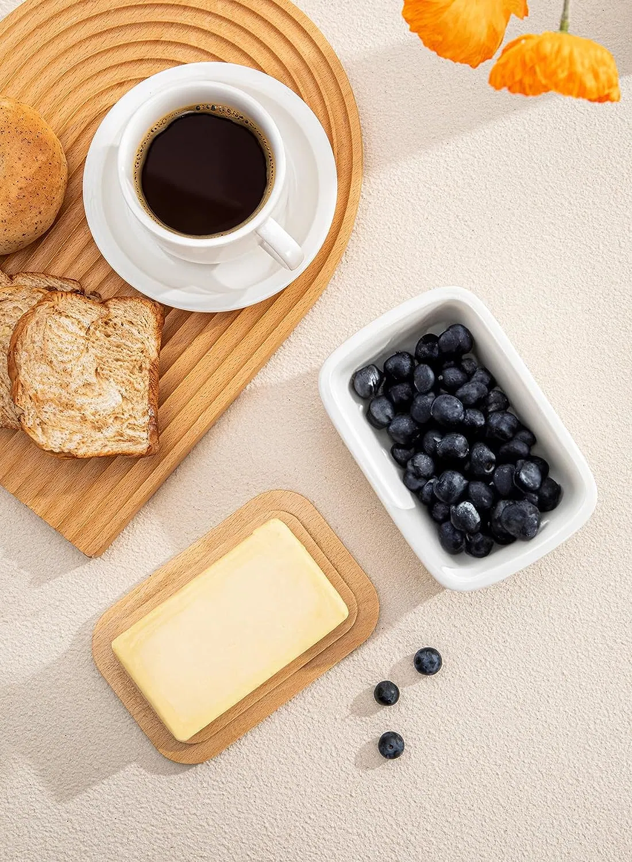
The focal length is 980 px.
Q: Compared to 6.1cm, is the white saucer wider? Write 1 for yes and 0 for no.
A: 1
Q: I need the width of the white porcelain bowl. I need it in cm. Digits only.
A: 10.7
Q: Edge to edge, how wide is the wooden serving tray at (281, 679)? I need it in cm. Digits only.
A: 10.8
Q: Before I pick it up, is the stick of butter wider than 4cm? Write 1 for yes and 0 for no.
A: 1
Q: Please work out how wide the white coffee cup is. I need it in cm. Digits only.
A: 8.8
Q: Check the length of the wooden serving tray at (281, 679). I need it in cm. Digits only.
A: 16.4
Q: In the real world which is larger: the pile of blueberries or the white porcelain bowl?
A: white porcelain bowl
